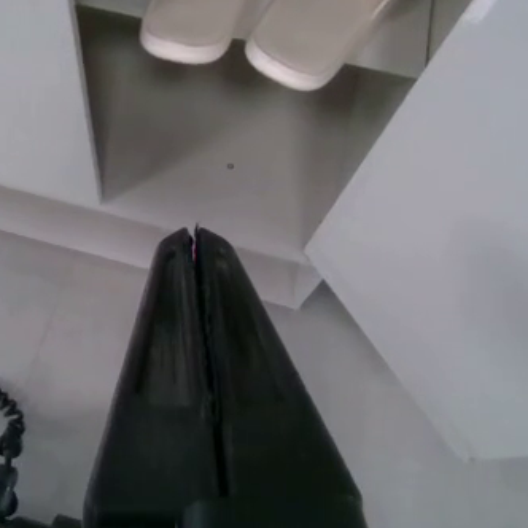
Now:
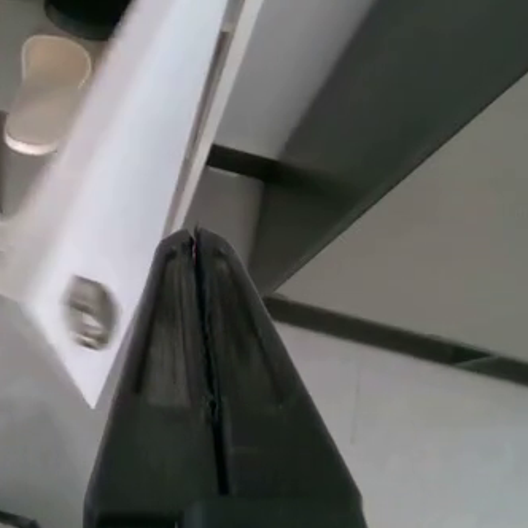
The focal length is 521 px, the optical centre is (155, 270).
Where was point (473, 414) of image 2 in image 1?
out of view
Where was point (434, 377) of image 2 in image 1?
out of view
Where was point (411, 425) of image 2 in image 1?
out of view
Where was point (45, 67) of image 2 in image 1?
out of view
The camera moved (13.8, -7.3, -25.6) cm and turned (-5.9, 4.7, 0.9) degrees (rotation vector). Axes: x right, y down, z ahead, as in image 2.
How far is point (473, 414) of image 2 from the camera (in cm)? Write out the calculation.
In image 1: out of view, so can't triangulate
Depth ≈ 105.7 cm
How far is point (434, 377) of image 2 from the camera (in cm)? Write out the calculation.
In image 1: out of view, so can't triangulate
Depth ≈ 107.3 cm
